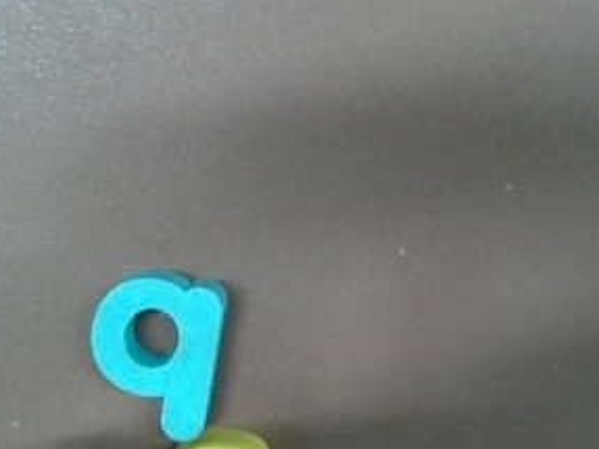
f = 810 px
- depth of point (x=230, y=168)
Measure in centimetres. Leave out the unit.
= 15.8
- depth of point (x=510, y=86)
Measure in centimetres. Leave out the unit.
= 15.4
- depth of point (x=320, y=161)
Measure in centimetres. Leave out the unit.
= 15.7
